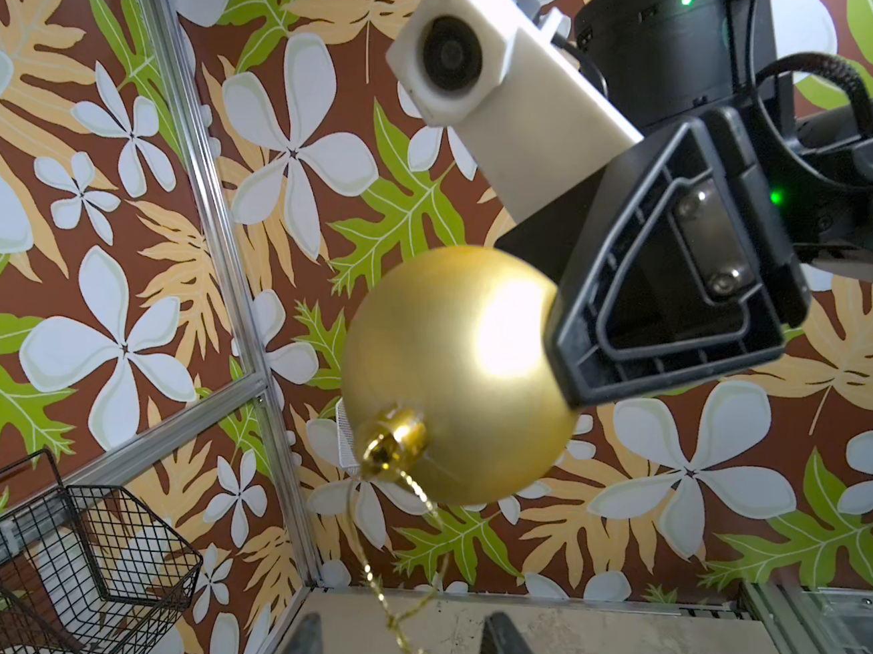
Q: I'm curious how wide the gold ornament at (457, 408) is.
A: 4.2 cm
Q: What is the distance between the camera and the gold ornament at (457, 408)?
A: 8.3 cm
